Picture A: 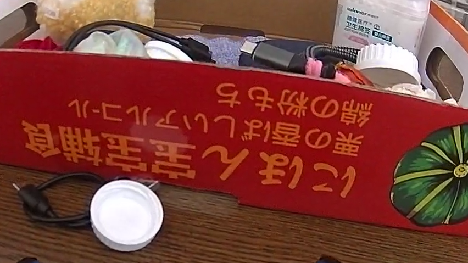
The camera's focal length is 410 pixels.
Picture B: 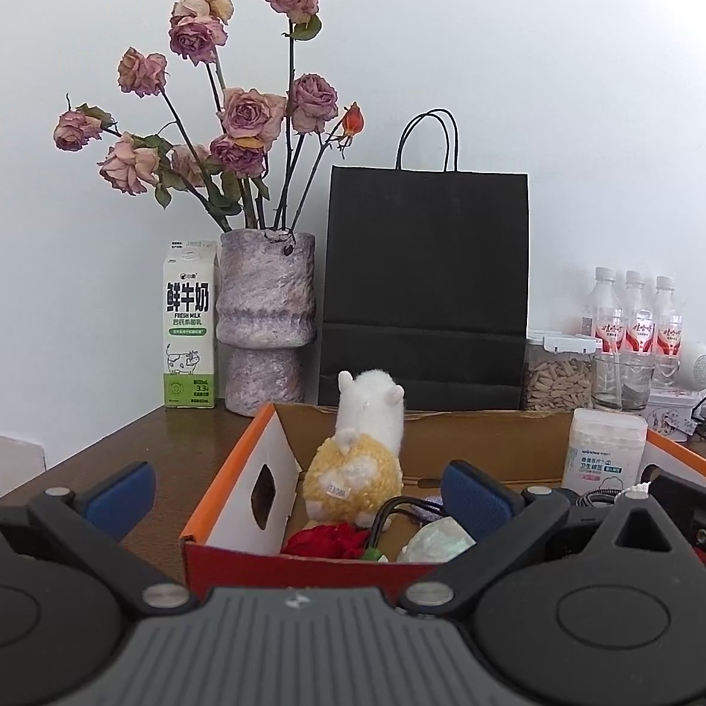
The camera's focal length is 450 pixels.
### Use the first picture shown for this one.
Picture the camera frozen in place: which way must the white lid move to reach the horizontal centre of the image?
right

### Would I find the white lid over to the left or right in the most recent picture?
right

